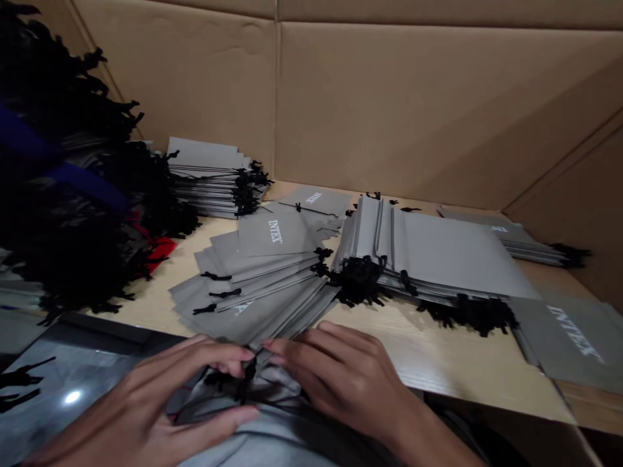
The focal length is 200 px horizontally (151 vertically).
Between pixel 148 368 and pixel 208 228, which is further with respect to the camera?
pixel 208 228

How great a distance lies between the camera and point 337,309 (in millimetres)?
322

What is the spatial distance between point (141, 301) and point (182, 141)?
512mm

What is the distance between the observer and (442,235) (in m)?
0.343

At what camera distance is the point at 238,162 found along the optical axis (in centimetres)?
54.1

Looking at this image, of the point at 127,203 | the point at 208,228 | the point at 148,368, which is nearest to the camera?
the point at 148,368

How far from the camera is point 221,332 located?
258 mm

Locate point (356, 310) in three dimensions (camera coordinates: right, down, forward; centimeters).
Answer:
(6.7, 15.8, 32.3)

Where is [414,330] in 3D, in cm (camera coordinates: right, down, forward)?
(14.7, 18.7, 31.2)

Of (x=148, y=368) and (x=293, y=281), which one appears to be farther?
(x=293, y=281)

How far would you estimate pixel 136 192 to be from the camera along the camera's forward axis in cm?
28.7

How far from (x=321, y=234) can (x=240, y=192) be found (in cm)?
22.1

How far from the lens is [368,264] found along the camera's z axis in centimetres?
26.8

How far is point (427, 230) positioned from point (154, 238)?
0.470m

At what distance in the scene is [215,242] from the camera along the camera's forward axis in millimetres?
404

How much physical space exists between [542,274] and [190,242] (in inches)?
27.17

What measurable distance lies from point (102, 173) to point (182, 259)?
20.8cm

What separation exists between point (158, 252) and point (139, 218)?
0.097 m

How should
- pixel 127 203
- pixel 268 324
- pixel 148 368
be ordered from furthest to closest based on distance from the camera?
pixel 127 203
pixel 268 324
pixel 148 368

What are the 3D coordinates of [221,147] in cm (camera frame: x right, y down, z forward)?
(-25.0, -31.8, 54.0)

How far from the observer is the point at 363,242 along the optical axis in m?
0.282

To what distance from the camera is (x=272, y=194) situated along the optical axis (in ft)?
1.929
